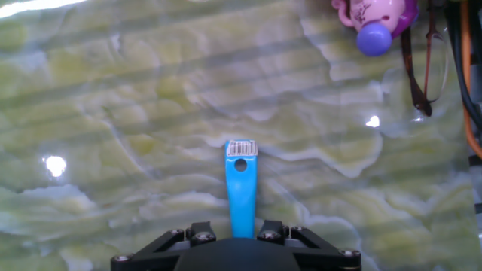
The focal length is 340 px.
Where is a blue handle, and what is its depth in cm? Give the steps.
Position in the image: (239, 179)
Edges: (227, 189), (255, 189)
Apparent span = 255 - 227 = 28 px
True span ≈ 2.2 cm
Depth = focal length * true span / apparent span = 340 * 2.2 / 28 = 26.7 cm
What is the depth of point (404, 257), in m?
0.279
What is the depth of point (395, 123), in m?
0.271
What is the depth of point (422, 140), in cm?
27.2
